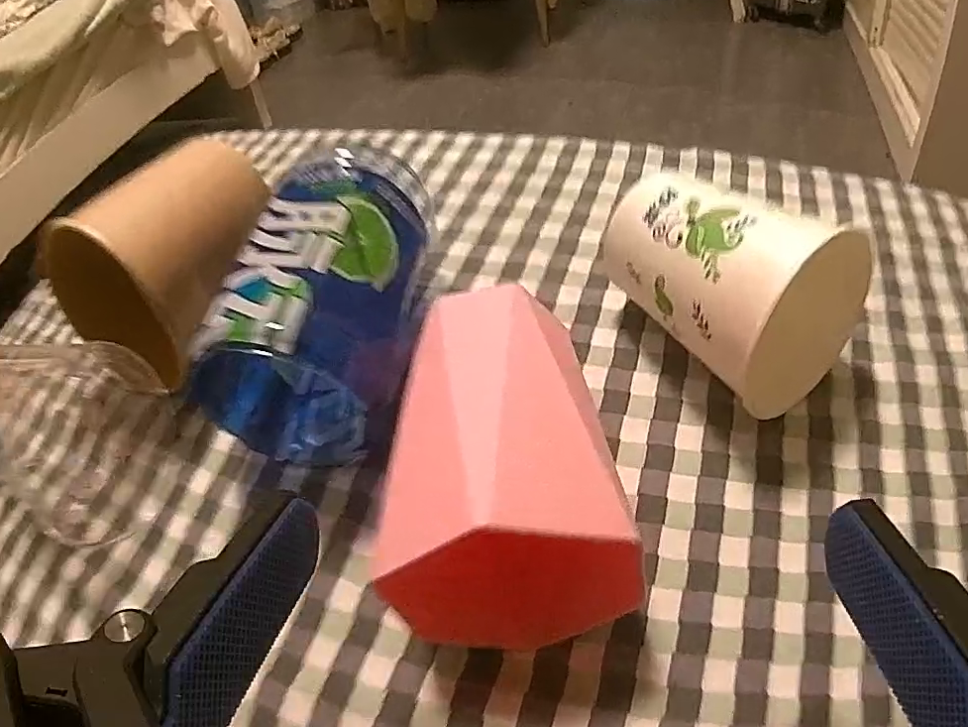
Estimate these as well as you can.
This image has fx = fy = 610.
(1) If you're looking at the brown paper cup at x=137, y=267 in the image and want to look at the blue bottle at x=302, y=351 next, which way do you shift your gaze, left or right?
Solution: right
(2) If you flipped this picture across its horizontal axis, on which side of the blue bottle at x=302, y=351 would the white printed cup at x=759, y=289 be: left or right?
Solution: right
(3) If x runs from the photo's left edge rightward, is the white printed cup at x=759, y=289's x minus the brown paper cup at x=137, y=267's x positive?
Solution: yes
